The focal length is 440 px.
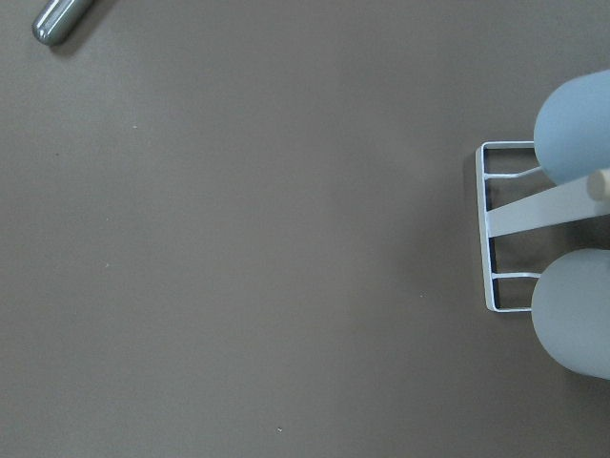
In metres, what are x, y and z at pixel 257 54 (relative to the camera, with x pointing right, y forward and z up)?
(-0.040, 0.375, 0.150)

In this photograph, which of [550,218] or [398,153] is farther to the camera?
[398,153]

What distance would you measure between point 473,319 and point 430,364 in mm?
49

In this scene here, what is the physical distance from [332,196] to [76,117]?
0.227 meters

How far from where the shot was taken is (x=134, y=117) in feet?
1.230

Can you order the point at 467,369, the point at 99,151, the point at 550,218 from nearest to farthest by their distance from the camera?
1. the point at 550,218
2. the point at 467,369
3. the point at 99,151

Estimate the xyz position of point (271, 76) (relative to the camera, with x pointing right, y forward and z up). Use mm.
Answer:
(-29, 373, 130)

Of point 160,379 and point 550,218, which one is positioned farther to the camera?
point 160,379

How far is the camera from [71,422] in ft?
1.155

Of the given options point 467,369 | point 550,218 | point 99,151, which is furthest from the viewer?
point 99,151

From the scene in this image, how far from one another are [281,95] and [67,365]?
0.281m

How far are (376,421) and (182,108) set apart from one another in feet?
0.978

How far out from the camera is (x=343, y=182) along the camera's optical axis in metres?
0.363

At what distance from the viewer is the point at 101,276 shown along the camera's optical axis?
0.362 m

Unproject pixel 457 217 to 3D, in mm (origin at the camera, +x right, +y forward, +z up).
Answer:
(122, 356, 12)

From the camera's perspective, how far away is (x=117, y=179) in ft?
1.213

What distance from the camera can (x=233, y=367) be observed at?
351 mm

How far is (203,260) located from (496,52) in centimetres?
29.7

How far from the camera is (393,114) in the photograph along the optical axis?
366 mm

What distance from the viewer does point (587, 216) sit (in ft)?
0.707

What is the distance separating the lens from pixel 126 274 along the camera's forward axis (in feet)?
1.186

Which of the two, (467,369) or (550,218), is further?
(467,369)

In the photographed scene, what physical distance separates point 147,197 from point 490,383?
0.312m
